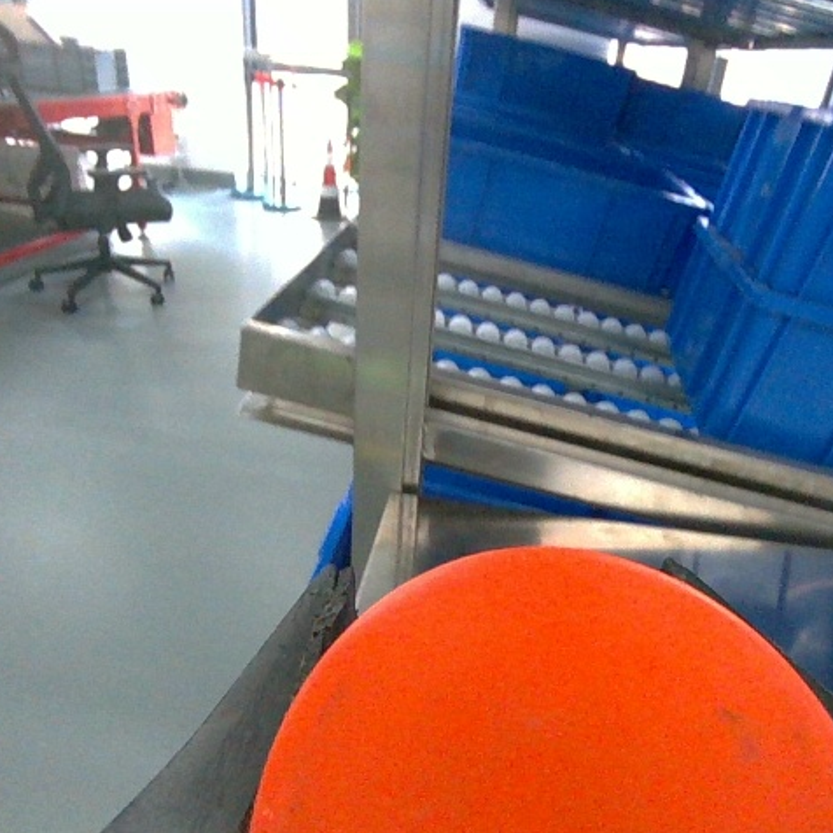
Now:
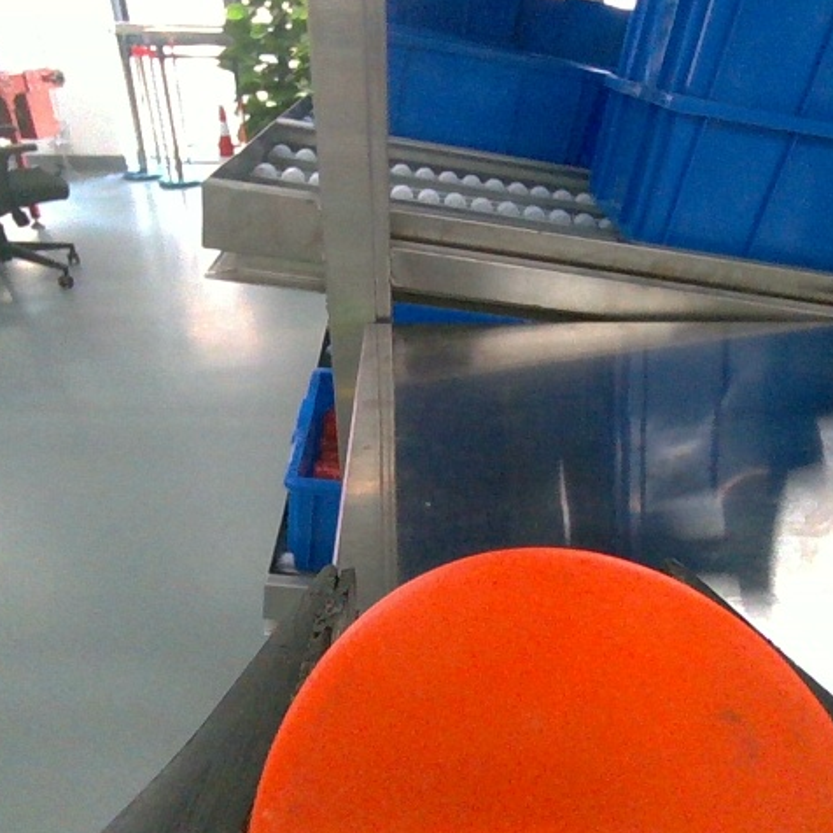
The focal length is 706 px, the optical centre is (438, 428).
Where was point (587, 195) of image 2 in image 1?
[663, 334]
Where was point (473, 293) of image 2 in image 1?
[510, 475]
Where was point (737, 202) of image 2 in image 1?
[819, 402]
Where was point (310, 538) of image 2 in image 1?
hidden
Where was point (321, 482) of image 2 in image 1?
hidden
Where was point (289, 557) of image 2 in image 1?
hidden
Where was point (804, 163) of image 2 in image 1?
out of view
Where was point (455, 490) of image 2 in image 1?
hidden
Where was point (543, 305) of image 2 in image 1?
[583, 496]
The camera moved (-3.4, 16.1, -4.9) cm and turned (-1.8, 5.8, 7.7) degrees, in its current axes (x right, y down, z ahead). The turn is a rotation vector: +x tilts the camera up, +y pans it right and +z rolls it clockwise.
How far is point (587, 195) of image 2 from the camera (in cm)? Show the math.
In image 1: (663, 334)
Lens distortion: small
Corrected for the turn = (663, 334) rotated by (1.8, -5.8, -7.7) degrees = (572, 290)
Shift in y = 290 − 195 = 95 px
Pixels from centre = 290 − 428 = -138 px
Depth = (focal length × move down − pixels from centre × move ahead) ÷ shift = (706 × 16.1 − (-138) × (-4.9)) ÷ 95 = (11366.6 − 676.2) ÷ 95 = 10690.4 ÷ 95 = 112.5 cm
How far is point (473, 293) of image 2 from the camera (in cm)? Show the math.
In image 1: (510, 475)
Lens distortion: small
Corrected for the turn = (510, 475) rotated by (1.8, -5.8, -7.7) degrees = (443, 447)
Shift in y = 447 − 293 = 154 px
Pixels from centre = 447 − 428 = 19 px
Depth = (focal length × move down − pixels from centre × move ahead) ÷ shift = (706 × 16.1 − 19 × (-4.9)) ÷ 154 = (11366.6 − (-93.1)) ÷ 154 = 11459.7 ÷ 154 = 74.4 cm
